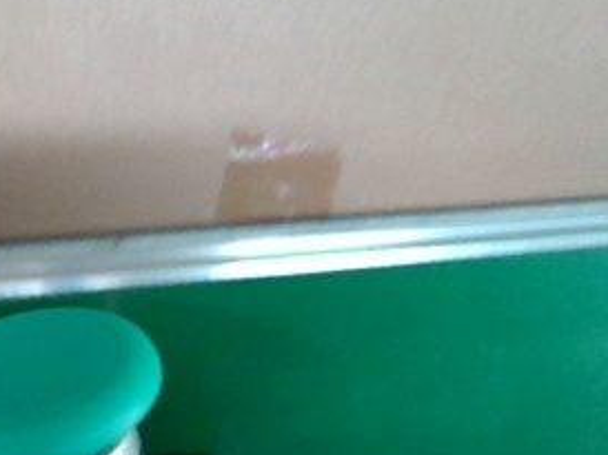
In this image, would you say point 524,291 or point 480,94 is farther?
point 480,94

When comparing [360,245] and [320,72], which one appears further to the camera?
[320,72]

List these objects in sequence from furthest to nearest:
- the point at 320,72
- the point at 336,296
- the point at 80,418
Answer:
the point at 320,72 > the point at 336,296 > the point at 80,418

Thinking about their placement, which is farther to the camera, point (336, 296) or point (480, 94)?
point (480, 94)

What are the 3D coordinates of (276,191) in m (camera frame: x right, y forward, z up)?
(-0.008, 0.222, 0.009)

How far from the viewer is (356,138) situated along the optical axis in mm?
224

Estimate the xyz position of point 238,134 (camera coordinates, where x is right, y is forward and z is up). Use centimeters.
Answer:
(-1.7, 21.6, 2.3)

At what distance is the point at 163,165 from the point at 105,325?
3.14 inches

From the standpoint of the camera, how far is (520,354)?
17.5cm

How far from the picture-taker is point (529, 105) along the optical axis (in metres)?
0.233

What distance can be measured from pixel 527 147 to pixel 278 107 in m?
0.067

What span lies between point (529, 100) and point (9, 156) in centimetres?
13.3

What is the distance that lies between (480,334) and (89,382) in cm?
7.9

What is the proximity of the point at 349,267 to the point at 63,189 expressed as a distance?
0.279 ft

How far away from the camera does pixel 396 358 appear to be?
0.552 ft

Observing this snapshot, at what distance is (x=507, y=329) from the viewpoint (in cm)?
17.2

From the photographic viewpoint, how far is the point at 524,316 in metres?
0.172

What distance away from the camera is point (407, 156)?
228 mm

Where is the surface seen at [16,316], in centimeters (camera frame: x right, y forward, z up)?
(-4.9, 14.1, -1.5)

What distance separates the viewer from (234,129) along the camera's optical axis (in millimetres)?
215

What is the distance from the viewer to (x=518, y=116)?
0.765 feet

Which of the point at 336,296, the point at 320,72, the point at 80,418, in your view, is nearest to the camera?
the point at 80,418

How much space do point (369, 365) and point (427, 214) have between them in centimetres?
7.4
